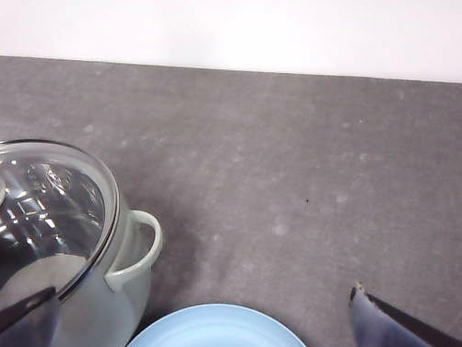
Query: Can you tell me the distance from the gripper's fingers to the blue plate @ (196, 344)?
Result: Approx. 28.6 cm.
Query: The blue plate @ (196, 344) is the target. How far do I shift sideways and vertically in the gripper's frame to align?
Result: Left: 0.8 cm; down: 18.7 cm.
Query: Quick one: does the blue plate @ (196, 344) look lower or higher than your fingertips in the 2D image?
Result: Lower.
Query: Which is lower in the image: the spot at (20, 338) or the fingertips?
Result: The spot at (20, 338).
